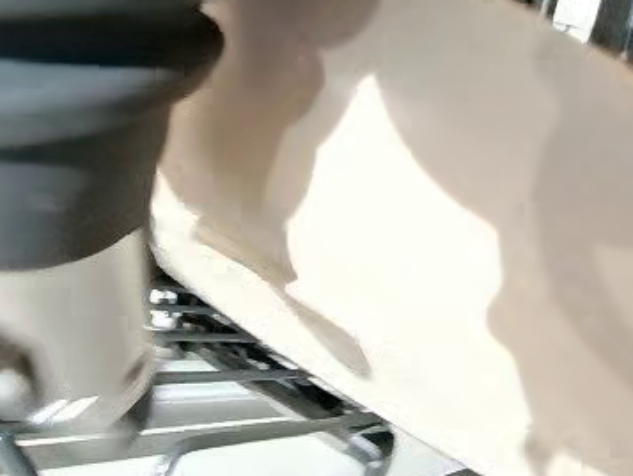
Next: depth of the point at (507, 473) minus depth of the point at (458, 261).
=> That's about 26 mm.
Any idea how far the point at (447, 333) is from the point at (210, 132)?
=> Close to 48 mm.
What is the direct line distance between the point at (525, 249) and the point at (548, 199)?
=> That's roughly 8 mm.
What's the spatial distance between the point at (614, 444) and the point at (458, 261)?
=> The distance is about 40 mm.
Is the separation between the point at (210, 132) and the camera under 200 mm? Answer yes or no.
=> yes
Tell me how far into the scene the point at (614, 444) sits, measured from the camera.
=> 90 mm or so.
